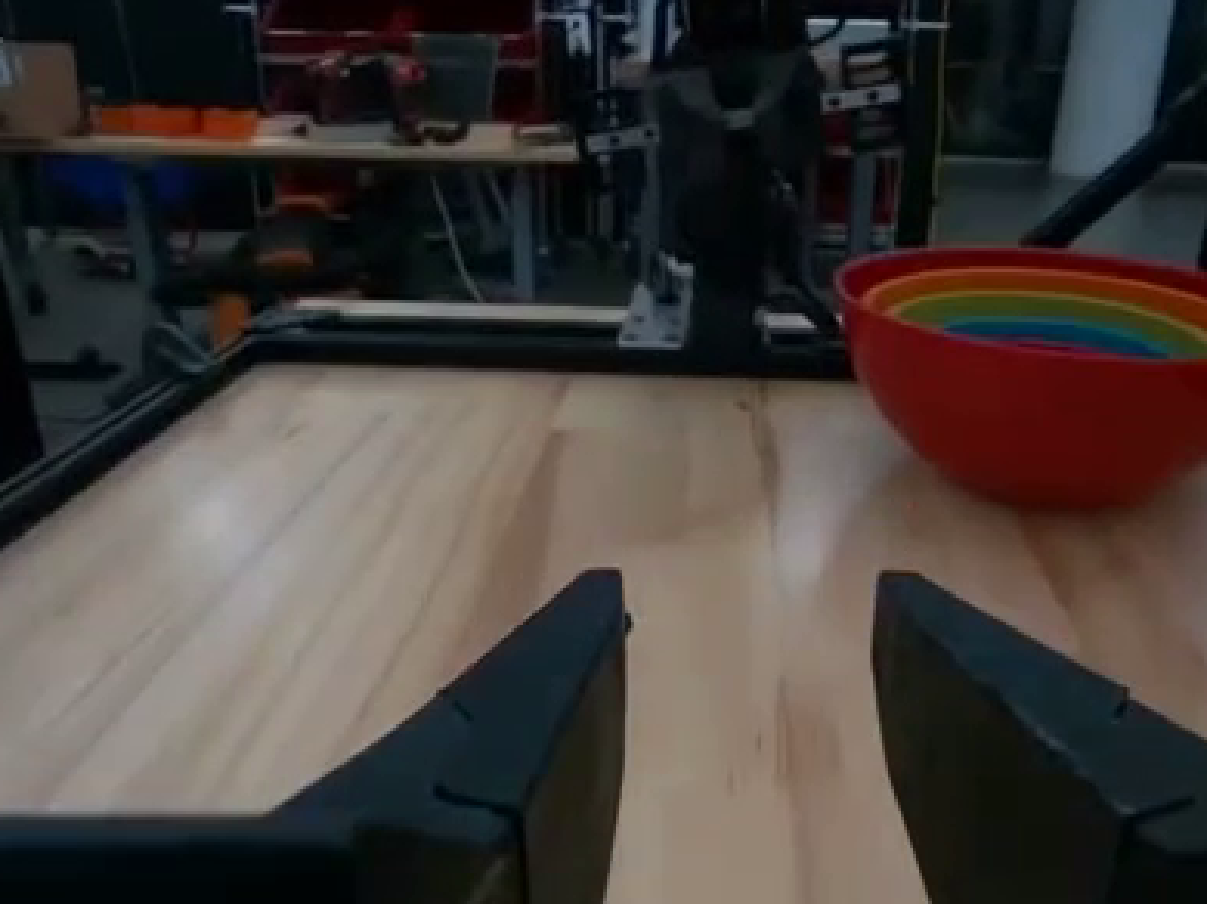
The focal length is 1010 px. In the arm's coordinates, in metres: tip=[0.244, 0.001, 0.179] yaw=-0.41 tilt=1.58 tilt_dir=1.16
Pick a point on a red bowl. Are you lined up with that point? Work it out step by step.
Red bowl: pixel (1063, 400)
Going straight down, the gripper lands: below the image
Offset right in the image ≈ 0.180 m
Offset up in the image ≈ 0.378 m
Image right, in the arm's axes = (cos(yaw), sin(yaw)) = (cos(-0.41), sin(-0.41)) = (0.917, -0.399)
Image up, in the arm's axes = (-sin(yaw), cos(yaw)) = (0.399, 0.917)
Move = offset right × image right + offset up × image up = 0.180 × (0.917, -0.399) + 0.378 × (0.399, 0.917) = (0.316, 0.275) m
Target = tip + move = (0.244, 0.001) + (0.316, 0.275) = (0.560, 0.276) m
Length of the move = √(0.316² + 0.275²) = 0.419 m
Lined up (within 0.02 m)? 0.419 ≥ 0.02, so no
